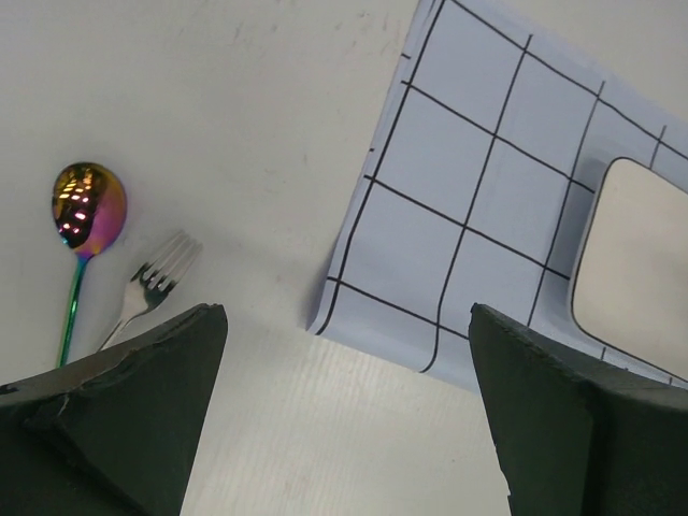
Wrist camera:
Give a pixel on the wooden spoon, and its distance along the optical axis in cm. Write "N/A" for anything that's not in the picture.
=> N/A
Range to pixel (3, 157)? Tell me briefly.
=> Somewhere near 24.2 centimetres.
